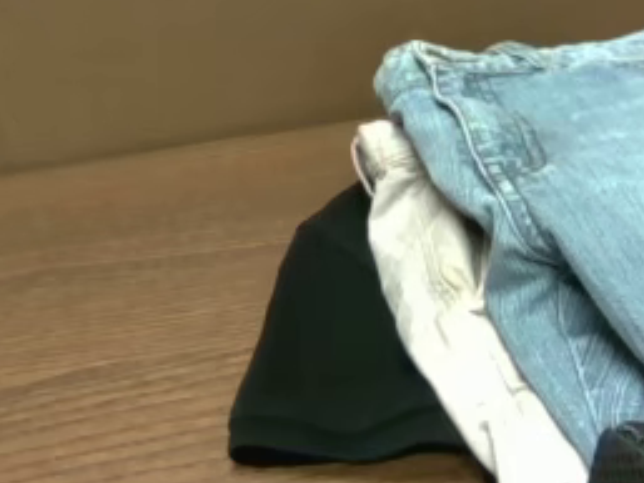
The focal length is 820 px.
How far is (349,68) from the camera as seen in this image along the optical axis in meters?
0.633

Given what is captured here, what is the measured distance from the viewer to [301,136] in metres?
0.627

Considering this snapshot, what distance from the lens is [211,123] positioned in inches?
24.96

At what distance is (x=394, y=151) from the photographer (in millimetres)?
486

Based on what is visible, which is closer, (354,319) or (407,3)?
(354,319)

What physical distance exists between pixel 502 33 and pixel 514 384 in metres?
0.394

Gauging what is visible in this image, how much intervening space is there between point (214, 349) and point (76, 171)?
0.262 m

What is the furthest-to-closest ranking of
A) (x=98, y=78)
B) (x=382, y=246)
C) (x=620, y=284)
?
(x=98, y=78)
(x=382, y=246)
(x=620, y=284)

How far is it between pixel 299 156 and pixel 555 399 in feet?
1.071

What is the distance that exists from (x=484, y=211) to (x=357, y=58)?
0.307 meters

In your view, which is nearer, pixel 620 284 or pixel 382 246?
pixel 620 284

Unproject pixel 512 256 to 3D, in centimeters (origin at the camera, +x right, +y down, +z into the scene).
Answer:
(7.5, 0.5, 34.1)

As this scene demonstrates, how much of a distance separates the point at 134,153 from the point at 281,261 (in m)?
0.223

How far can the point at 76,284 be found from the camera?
1.553 ft

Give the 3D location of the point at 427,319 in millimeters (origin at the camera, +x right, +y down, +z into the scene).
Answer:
(44, 33, 368)

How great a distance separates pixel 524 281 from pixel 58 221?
331 millimetres

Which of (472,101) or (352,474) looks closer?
(352,474)

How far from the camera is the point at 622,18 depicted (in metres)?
0.662

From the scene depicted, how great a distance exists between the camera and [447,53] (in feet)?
1.664

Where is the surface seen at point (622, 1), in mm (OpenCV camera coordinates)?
(231, -188, 653)

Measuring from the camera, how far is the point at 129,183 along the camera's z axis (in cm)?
58.5

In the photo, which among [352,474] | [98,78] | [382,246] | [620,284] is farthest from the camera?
[98,78]

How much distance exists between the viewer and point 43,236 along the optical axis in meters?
0.528
